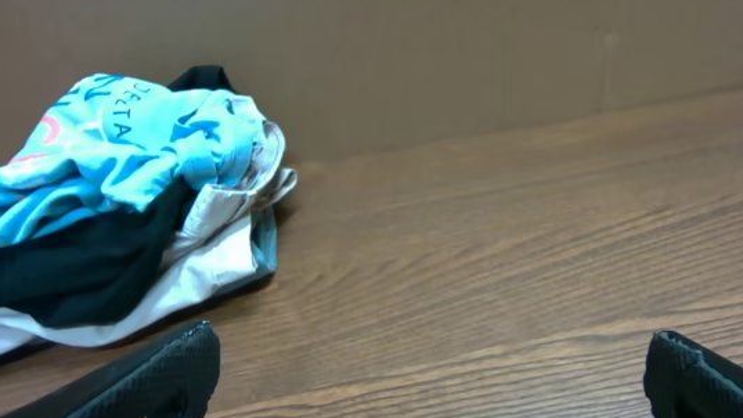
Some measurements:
### Which side edge of the frame is the garment at (127, 133) closest to: left or right?
left

### The garment at (127, 133) gets reached by a sideways scan starting at the image centre if the scan goes which way, right or left?
left

